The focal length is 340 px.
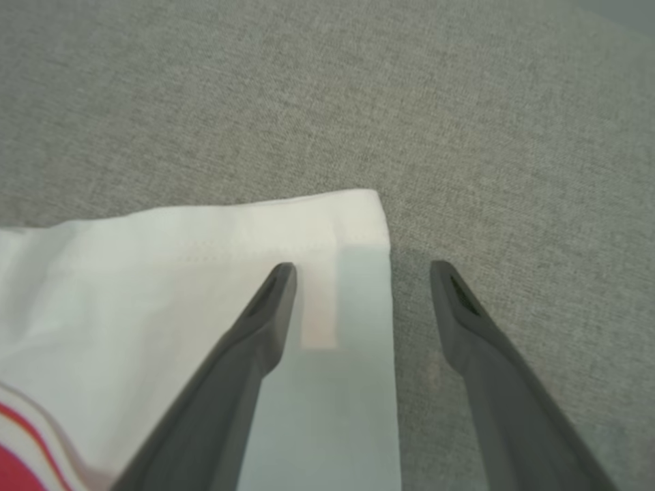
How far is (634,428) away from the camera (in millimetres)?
109

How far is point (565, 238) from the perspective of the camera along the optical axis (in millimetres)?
119

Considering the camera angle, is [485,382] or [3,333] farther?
[3,333]

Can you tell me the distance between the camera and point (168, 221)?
4.54 inches

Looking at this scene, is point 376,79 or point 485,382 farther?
point 376,79

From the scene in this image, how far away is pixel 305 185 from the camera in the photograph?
119mm

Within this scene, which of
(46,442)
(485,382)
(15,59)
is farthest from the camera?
(15,59)

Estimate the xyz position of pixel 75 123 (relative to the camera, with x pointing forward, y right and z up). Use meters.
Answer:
(0.121, -0.089, 0.043)

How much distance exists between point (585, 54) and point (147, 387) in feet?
0.707

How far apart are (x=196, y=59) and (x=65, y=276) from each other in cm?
8.9

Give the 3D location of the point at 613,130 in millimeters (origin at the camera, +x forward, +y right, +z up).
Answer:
(130, 117, 47)

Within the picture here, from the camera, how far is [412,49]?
5.24 inches

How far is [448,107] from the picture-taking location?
0.419 feet

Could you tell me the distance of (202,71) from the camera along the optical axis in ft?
0.416

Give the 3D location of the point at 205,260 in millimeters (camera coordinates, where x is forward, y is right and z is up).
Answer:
(114, -40, -5)

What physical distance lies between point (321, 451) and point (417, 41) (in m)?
0.155

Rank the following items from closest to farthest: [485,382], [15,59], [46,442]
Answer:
[485,382]
[46,442]
[15,59]

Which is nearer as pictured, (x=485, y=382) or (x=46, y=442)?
(x=485, y=382)

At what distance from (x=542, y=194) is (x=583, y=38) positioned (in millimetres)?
83

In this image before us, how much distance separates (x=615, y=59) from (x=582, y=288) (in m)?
0.108

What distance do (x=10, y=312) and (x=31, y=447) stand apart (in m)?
0.043

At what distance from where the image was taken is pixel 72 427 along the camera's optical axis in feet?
0.350

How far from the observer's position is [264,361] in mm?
81
